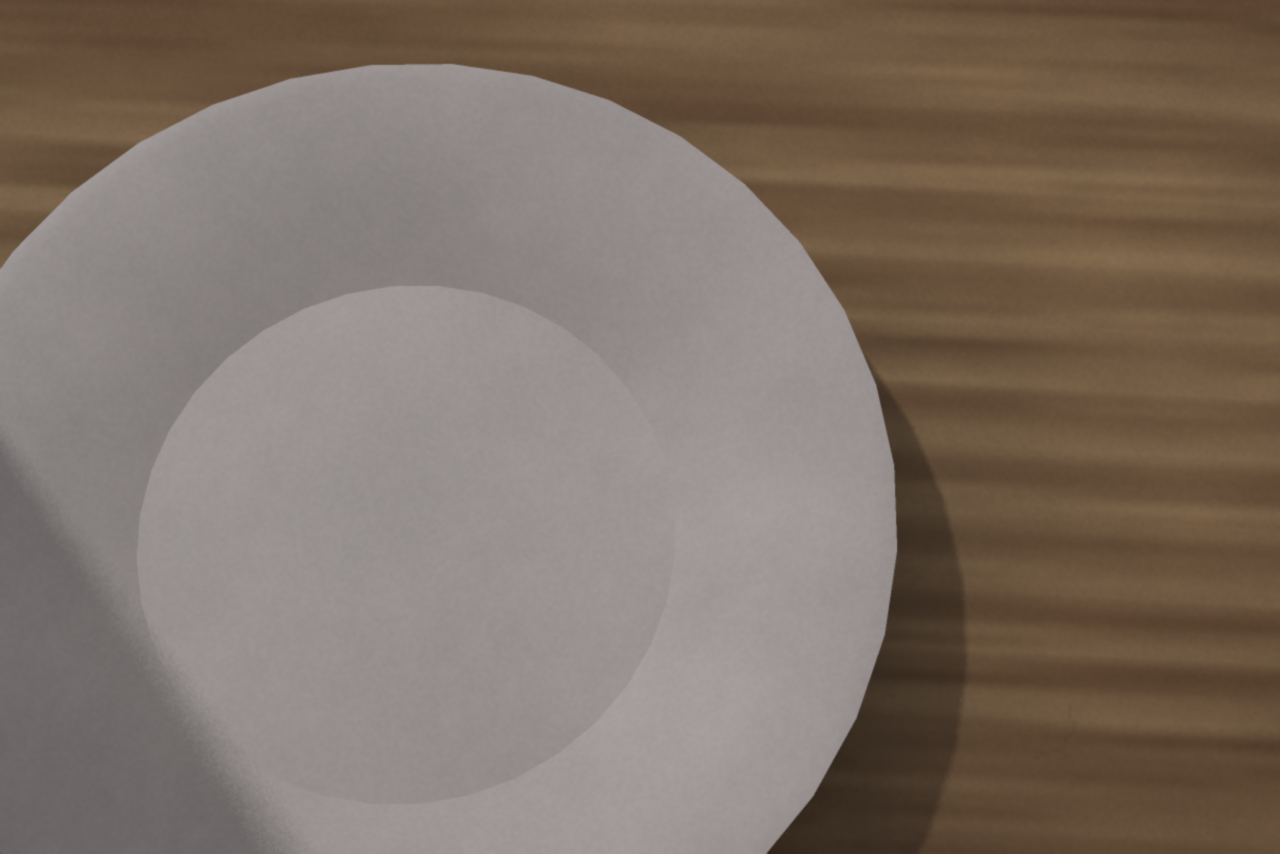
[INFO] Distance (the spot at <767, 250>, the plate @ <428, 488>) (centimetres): 6.1
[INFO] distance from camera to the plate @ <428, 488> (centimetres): 34.6
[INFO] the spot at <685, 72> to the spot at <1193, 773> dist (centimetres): 13.3
